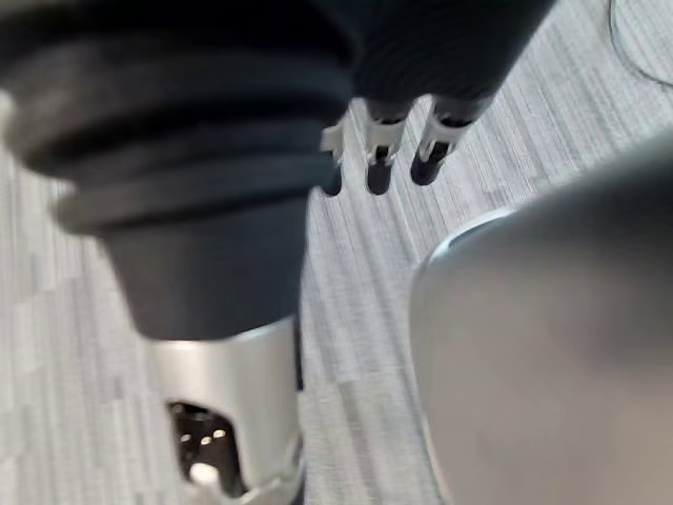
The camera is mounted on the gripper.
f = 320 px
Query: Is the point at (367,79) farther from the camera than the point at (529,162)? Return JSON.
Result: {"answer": false}
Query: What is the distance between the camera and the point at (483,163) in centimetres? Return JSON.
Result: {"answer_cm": 58.3}
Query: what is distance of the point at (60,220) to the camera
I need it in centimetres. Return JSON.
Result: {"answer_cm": 4.6}
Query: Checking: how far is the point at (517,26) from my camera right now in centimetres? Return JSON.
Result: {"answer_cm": 6.5}
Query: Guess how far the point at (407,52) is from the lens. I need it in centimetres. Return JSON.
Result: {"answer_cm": 6.1}
